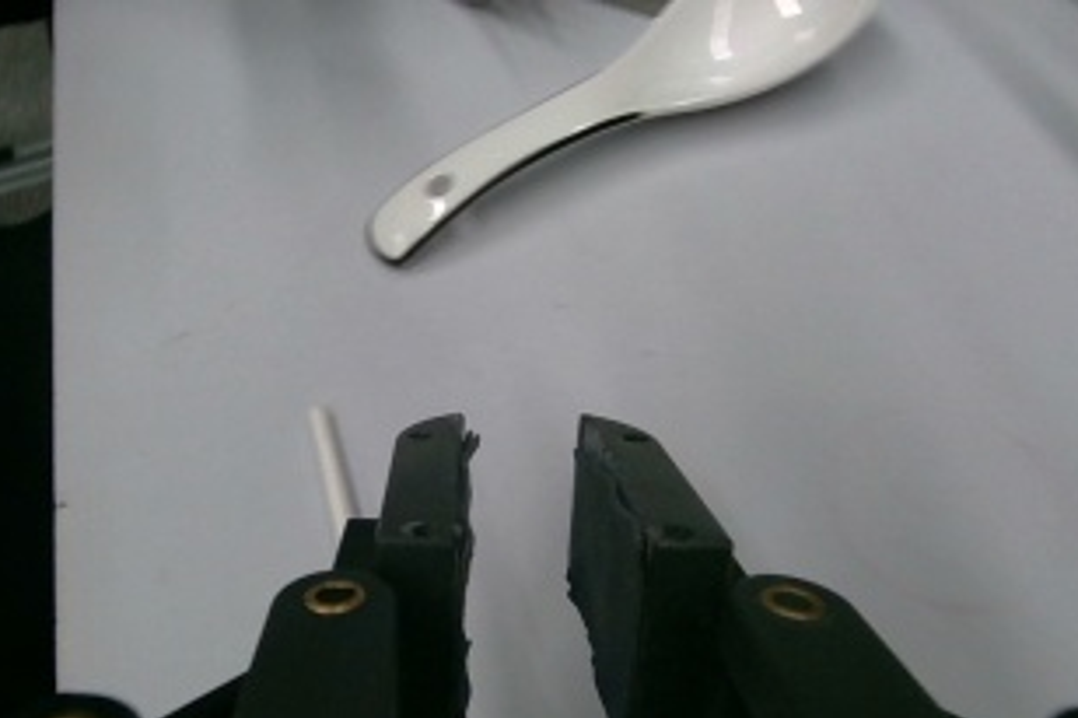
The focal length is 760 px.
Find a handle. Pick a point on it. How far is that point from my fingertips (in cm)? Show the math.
Where the fingertips would meet: pixel (503, 465), depth ~ 11.2 cm
Handle: pixel (582, 113), depth ~ 17.8 cm
Ahead = object depth - fingertip depth = 17.8 - 11.2 = 6.6 cm
Right of the fingertips ~ 2.4 cm
Down from the fingertips ~ -7.8 cm
Straight-line distance = sqrt(ahead**2 + right**2 + down**2) = sqrt(6.6**2 + 2.4**2 + (-7.8)**2) = 10.5 cm
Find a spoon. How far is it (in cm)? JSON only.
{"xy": [719, 50], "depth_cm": 18.6}
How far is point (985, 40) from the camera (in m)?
0.186
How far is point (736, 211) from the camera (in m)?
0.172
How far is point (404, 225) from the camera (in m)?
0.173
